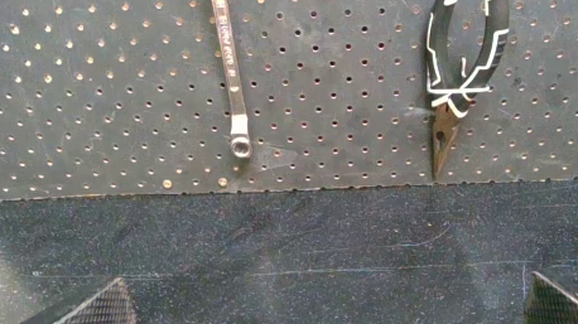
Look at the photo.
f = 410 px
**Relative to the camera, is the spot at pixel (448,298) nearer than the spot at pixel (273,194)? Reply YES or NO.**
YES

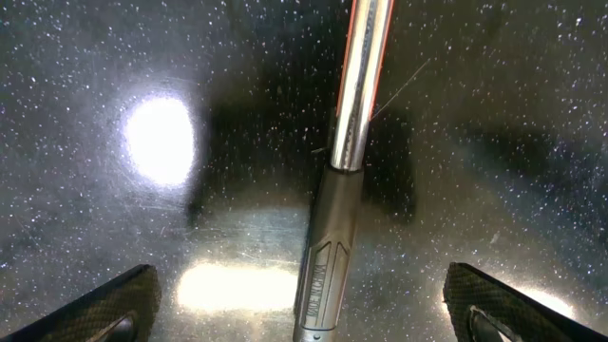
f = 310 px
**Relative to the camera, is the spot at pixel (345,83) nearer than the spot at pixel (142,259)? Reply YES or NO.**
YES

